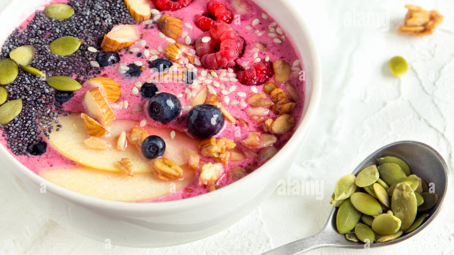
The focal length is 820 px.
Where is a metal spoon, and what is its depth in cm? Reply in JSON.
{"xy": [330, 233], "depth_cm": 33.8}
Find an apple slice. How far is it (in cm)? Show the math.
Position in the image: (113, 154)
Opposite edges: (46, 141), (197, 149)
Span in the image = sqrt((197 - 46)^2 + (149 - 141)^2) = 151 px
Actual span ≈ 5.7 cm
Distance from the camera = focal length * actual span / span in the image = 820 * 5.7 / 151 = 31.0 cm
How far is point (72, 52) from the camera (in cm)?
33.7
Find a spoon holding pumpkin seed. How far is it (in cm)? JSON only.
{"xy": [378, 201], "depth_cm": 34.0}
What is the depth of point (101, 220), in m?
0.30
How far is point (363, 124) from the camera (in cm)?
37.7
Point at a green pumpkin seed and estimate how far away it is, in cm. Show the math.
Position in the image: (404, 204)
Opposite edges: (401, 182), (407, 228)
Span in the image = sqrt((407 - 401)^2 + (228 - 182)^2) = 46 px
Actual span ≈ 1.9 cm
Distance from the camera = focal length * actual span / span in the image = 820 * 1.9 / 46 = 33.9 cm
